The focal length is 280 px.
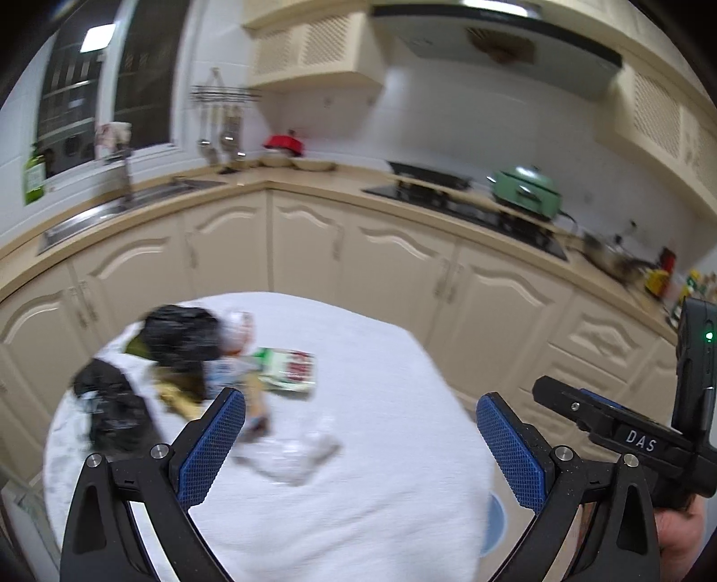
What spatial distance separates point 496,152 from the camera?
111.3 cm

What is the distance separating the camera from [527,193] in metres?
0.835

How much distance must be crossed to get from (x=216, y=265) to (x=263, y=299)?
2.543ft

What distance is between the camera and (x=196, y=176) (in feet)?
4.248

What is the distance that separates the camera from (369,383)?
0.396 meters

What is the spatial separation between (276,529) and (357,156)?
5.701 ft

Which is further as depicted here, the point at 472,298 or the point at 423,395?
the point at 472,298

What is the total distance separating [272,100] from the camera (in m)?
1.434

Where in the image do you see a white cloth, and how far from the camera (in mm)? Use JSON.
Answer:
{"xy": [381, 492], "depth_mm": 262}

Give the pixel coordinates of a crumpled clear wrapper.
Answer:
[296,453]

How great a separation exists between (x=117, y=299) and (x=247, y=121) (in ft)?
4.377

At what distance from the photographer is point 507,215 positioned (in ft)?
3.247

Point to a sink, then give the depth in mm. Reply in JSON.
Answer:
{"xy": [135, 197], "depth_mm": 923}

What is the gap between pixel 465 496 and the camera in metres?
0.257

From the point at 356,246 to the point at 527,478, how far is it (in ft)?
3.822

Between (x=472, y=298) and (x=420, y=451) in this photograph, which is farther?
(x=472, y=298)

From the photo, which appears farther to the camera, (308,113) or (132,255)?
(308,113)

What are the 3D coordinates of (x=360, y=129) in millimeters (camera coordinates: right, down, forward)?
(13, -1077, 1414)

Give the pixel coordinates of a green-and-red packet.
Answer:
[288,368]

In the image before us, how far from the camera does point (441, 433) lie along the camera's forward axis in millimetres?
335

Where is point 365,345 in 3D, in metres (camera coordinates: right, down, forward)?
(0.012, 0.052, 0.463)

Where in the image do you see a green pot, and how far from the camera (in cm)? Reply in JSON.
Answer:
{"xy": [526, 187], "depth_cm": 83.0}
